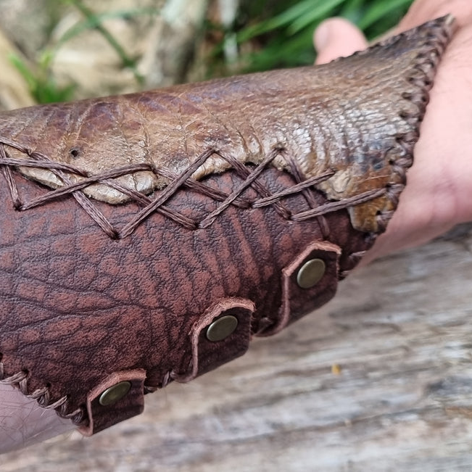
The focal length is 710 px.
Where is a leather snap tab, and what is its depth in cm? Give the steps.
Location: (305, 285)
Edges: (267, 335), (336, 245)
Size in pixels = √((336 - 267)² + (335 - 245)²) = 113 px
Real size ≈ 3.1 cm
Distance from the camera = focal length × real size / size in pixels = 710 × 3.1 / 113 = 19.5 cm
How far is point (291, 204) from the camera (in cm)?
18.8
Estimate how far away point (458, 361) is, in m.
0.233
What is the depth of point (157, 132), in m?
0.191
